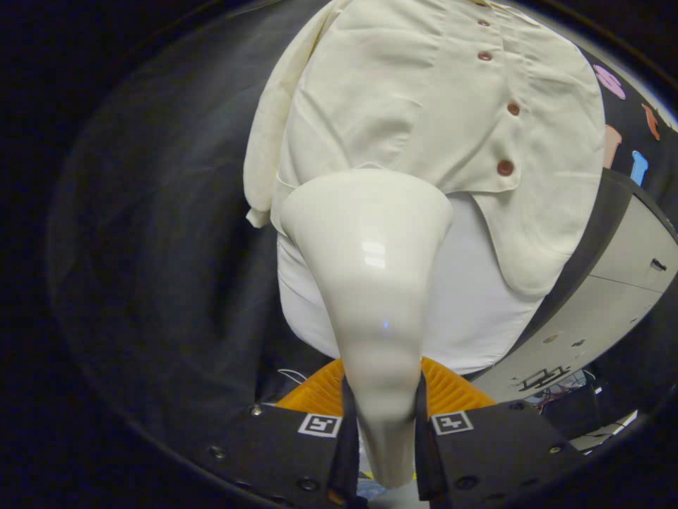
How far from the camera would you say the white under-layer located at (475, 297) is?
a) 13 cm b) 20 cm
b
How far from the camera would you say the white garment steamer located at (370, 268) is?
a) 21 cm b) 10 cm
b
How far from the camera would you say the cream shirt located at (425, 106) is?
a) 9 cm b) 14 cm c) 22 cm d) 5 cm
b
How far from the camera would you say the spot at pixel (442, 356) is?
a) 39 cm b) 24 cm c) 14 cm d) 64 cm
b
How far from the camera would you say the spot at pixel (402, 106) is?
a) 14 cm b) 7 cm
a
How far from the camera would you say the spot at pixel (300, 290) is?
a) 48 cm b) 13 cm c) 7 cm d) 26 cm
d
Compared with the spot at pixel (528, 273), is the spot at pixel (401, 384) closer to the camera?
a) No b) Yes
b
